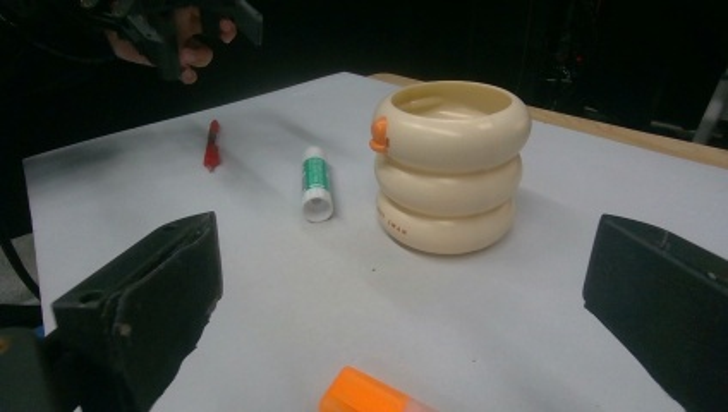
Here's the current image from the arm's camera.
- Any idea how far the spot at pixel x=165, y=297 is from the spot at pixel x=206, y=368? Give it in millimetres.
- Around 163 millimetres, point to point.
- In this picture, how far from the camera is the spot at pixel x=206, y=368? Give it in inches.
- Around 7.9 inches.
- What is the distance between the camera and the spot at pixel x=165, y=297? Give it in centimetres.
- 6.5 centimetres, roughly.
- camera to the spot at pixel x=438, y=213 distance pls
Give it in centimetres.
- Roughly 23.9 centimetres.
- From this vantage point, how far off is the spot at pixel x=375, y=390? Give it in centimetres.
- It's 16.9 centimetres away.
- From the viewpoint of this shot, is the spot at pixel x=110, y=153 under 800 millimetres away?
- Yes
